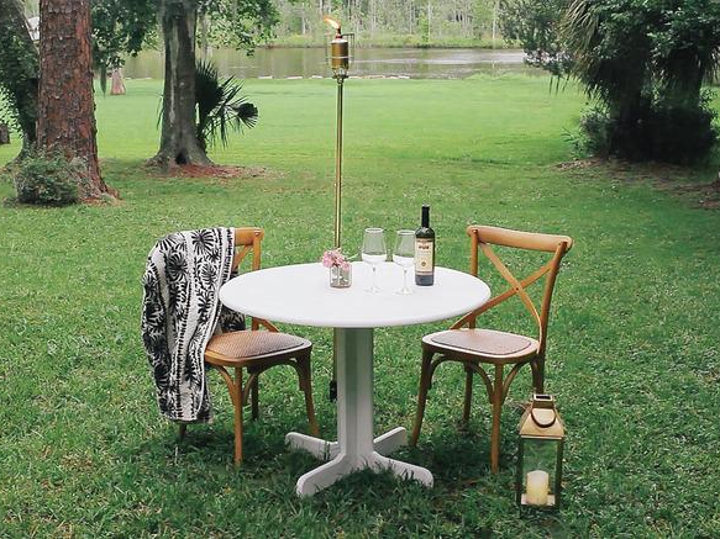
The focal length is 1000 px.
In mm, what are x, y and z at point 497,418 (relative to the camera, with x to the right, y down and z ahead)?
(510, 556, 3741)

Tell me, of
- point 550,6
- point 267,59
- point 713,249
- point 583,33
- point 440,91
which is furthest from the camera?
point 267,59

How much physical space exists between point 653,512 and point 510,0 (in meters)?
16.2

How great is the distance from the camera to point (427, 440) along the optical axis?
4127mm

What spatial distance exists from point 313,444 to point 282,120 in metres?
18.1

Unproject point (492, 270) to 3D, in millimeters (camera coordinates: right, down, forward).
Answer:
(953, 9, 7253)

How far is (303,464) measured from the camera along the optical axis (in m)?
3.82

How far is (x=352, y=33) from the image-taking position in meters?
4.09

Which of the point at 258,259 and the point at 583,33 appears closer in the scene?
the point at 258,259

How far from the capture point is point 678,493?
11.9 feet

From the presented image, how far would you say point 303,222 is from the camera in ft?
30.2

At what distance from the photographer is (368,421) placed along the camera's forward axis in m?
3.76

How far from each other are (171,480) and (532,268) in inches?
167

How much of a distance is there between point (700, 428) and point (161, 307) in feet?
7.52

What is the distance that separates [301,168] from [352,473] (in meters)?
10.3

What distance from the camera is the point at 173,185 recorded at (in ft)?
39.0

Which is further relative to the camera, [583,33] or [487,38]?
[487,38]

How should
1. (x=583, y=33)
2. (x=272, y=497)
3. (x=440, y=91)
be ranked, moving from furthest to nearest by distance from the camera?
(x=440, y=91)
(x=583, y=33)
(x=272, y=497)

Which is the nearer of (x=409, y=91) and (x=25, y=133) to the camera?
(x=25, y=133)

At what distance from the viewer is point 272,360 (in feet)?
12.5

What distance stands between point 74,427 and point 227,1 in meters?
10.1

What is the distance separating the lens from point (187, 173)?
12.8m

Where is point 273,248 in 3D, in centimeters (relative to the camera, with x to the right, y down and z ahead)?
(-69, -17, 793)
